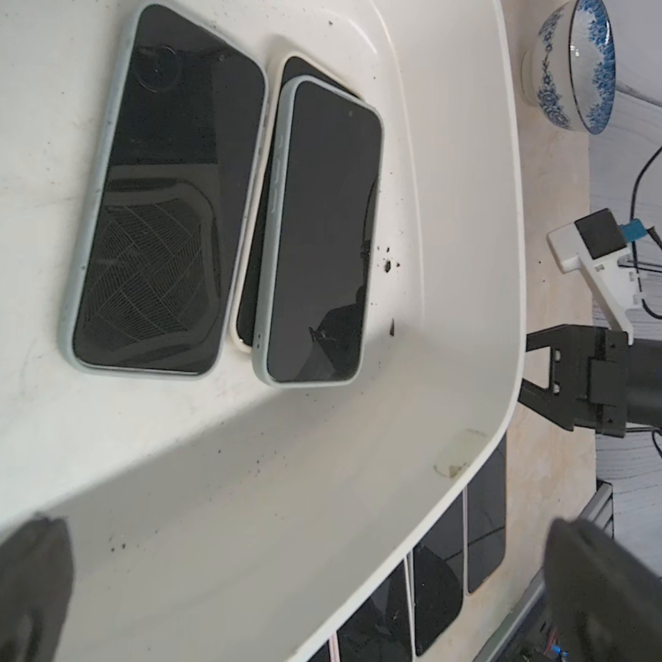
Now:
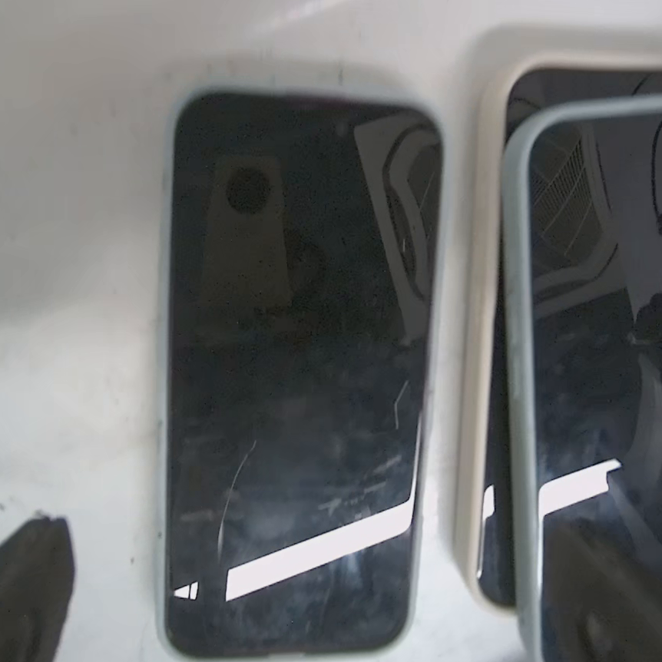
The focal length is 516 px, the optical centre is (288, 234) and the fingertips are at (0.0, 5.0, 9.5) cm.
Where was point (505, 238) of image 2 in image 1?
[277, 129]
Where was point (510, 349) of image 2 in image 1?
[272, 186]
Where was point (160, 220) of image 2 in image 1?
[111, 61]
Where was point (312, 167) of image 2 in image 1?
[190, 67]
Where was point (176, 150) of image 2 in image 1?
[136, 29]
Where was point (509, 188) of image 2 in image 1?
[284, 105]
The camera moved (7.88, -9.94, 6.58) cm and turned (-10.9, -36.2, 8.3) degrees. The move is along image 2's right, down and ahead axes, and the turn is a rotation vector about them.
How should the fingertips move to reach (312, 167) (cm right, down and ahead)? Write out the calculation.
Match in image 1: (190, 67)
Lens distortion: small
With the camera's turn undone = (190, 67) rotated by (10.9, 36.2, -8.3) degrees = (502, -78)
Parallax in y = -78 - 167 = -245 px
Pixels from centre = -78 - 234 = -312 px
Depth = (focal length * move down - pixels from centre * move ahead) / parallax = (516 * (-9.94) - (-312) * 6.58) / (-245) = (-5129.04 - (-2052.96)) / (-245) = -3076.08 / (-245) = 12.6 cm
Right of the camera = (x - centre x) * depth / focal length = (312 - 288) * 12.6 / 516 = 0.6 cm
Down from the camera = (y - centre y) * depth / focal length = (167 - 234) * 12.6 / 516 = -1.6 cm
From the fingertips = (right, down, depth) - fingertips = (0.6, -1.6, 12.6) - (0.0, 5.0, 9.5) = (0.6, -6.6, 3.1) cm
Between the fingers? no
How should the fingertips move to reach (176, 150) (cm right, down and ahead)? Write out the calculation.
Match in image 1: (136, 29)
Lens distortion: small
With the camera's turn undone = (136, 29) rotated by (10.9, 36.2, -8.3) degrees = (435, -96)
Parallax in x = 435 - 176 = 259 px
Pixels from centre = 435 - 288 = 147 px
Depth = (focal length * move right - pixels from centre * move ahead) / parallax = (516 * 7.88 - 147 * 6.58) / 259 = (4066.08 - 967.26) / 259 = 3098.82 / 259 = 12.0 cm
Right of the camera ~ -2.6 cm
Down from the camera ~ -1.8 cm
From the fingertips = (right, down, depth) - fingertips = (-2.6, -1.8, 12.0) - (0.0, 5.0, 9.5) = (-2.6, -6.8, 2.5) cm
Between the fingers? no
